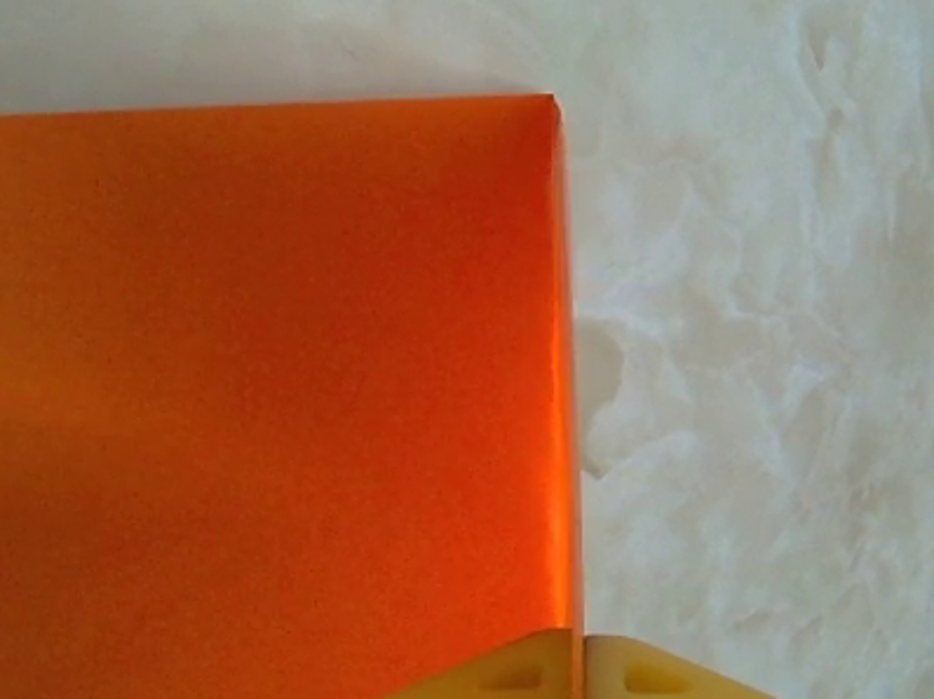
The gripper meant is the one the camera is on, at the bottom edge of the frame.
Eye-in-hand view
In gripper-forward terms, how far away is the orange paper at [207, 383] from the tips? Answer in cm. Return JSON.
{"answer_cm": 2.4}
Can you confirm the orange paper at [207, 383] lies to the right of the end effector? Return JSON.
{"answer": false}
